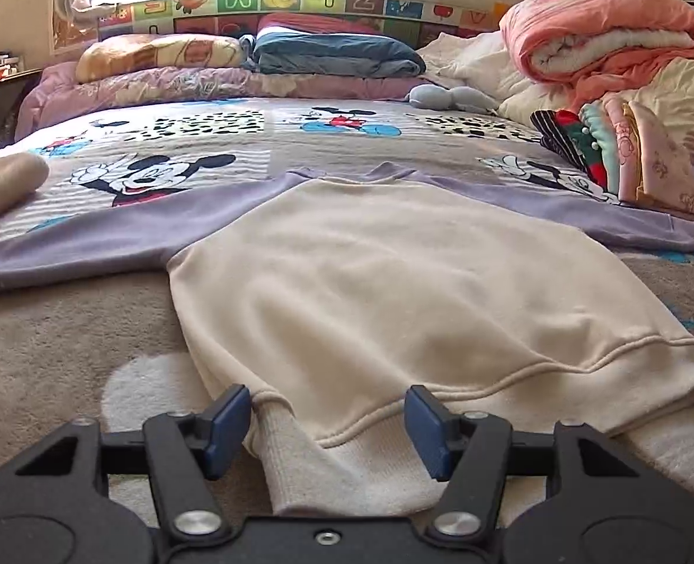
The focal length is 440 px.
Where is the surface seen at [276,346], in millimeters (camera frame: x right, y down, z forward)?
(-36, 33, 221)

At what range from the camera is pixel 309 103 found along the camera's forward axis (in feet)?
3.656

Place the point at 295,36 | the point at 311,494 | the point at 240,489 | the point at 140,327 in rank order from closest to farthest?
the point at 311,494 → the point at 240,489 → the point at 140,327 → the point at 295,36

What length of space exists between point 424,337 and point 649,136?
0.557 m

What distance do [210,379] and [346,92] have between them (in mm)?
1243

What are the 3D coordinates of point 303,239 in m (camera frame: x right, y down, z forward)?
(-0.032, -0.031, 0.323)

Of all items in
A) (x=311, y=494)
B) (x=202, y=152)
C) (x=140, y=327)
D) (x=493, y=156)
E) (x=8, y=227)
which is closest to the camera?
(x=311, y=494)

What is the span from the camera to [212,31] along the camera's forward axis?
1.502 meters

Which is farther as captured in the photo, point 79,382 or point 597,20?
point 597,20

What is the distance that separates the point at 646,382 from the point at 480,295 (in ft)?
0.395

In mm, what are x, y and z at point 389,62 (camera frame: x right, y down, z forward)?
(143, -713, 1295)

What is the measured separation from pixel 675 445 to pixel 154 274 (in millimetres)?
342

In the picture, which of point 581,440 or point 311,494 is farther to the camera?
point 311,494

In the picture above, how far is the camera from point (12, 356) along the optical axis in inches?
7.75

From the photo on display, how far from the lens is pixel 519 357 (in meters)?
0.208

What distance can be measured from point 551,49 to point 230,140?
2.636 feet

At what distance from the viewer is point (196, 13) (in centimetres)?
143.7

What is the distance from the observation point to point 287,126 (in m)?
0.779

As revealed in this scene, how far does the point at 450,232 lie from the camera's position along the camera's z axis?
0.358 meters

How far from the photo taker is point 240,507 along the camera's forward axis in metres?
0.139

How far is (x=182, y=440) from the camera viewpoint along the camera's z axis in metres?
0.082

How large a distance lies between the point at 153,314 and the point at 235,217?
0.451 feet

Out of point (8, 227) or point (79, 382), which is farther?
point (8, 227)
